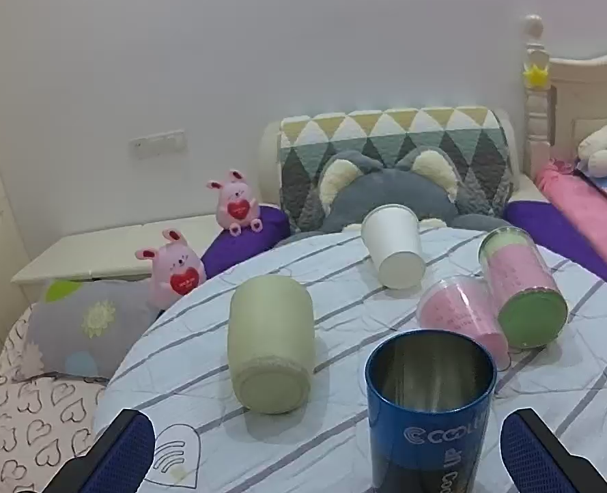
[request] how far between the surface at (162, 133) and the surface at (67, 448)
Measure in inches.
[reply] roughly 42.0 inches
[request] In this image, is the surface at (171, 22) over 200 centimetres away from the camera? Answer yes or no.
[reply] no
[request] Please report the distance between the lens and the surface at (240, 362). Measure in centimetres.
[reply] roughly 29.9 centimetres
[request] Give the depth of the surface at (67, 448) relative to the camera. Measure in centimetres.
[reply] roughly 81.4 centimetres
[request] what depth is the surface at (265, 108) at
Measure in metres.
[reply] roughly 1.317 metres
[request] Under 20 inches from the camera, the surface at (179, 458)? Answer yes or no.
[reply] yes
